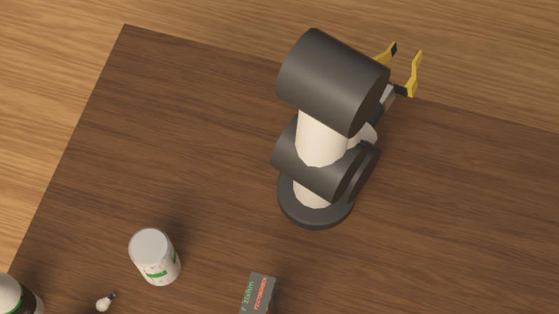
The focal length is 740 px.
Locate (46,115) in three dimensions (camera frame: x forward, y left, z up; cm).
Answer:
(209.1, 66.5, 11.8)

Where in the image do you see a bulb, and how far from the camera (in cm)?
[105,303], 120.7 cm

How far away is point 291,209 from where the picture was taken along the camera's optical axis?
1.25m

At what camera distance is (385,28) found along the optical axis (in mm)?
2190

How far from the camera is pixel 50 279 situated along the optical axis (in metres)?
1.25

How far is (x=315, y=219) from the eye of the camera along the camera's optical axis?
1244 mm

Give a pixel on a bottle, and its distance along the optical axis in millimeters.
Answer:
[4, 296], 1077 millimeters

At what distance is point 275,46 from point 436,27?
47.8cm

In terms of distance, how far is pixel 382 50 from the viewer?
2.16 metres

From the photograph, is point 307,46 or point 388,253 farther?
point 388,253

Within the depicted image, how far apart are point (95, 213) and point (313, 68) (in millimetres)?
555

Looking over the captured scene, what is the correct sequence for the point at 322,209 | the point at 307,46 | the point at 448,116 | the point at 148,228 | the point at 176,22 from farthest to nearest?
the point at 176,22, the point at 448,116, the point at 322,209, the point at 148,228, the point at 307,46

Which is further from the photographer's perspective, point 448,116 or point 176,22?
point 176,22

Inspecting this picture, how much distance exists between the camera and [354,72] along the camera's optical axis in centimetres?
92.6

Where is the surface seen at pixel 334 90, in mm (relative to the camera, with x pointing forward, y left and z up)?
(926, -69, 83)

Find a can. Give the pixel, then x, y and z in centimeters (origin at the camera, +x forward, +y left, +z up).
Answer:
(155, 256), at (113.2, 19.2, -15.3)

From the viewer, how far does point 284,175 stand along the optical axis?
4.191ft

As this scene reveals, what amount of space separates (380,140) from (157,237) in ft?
1.47

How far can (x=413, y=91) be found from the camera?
1276mm

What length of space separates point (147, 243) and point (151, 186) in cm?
19.1
